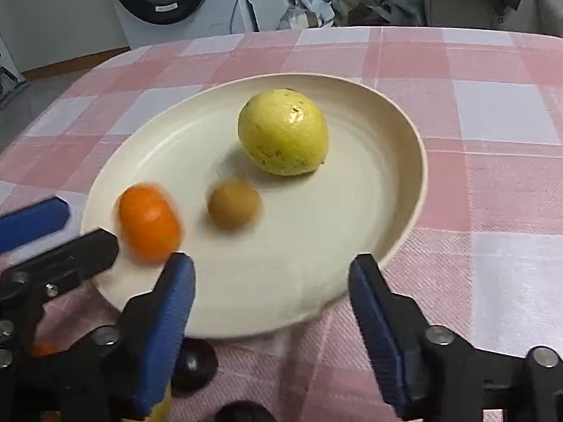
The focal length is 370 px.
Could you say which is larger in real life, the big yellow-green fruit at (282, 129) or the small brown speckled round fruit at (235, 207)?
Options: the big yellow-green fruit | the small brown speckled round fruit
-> the big yellow-green fruit
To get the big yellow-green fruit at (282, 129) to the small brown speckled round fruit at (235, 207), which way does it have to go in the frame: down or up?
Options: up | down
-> down
